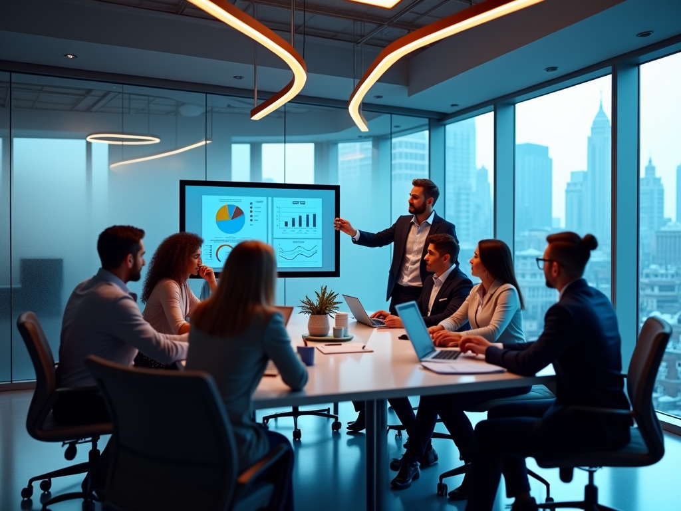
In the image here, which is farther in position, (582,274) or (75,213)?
(75,213)

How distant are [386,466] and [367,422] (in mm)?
202

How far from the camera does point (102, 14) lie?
4.96 meters

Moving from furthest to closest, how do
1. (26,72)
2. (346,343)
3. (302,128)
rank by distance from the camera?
1. (302,128)
2. (26,72)
3. (346,343)

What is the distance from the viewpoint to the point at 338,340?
321cm

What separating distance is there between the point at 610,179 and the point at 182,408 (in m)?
4.47

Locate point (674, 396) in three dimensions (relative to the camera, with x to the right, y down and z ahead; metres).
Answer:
(2.58, 1.09, 4.63)

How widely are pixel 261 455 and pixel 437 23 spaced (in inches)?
73.4

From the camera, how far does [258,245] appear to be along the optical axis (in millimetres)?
2115

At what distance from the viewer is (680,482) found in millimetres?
3430

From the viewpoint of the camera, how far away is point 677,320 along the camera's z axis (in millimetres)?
4586

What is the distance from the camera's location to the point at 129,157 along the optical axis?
5812 mm

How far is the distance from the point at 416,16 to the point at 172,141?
2641mm

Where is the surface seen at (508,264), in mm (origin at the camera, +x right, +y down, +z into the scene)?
(895, 48, 3191)

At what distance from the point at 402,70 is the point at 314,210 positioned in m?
1.74

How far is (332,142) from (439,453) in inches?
151

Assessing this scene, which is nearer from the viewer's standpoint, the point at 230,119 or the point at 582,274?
the point at 582,274

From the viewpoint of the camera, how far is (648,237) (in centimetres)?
487

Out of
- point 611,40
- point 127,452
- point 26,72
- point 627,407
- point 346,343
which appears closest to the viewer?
point 127,452

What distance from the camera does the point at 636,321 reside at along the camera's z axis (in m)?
4.97

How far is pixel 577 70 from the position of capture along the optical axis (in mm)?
5320

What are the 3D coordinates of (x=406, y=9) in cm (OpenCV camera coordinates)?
(57, -210, 512)

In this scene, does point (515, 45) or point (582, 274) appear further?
point (515, 45)
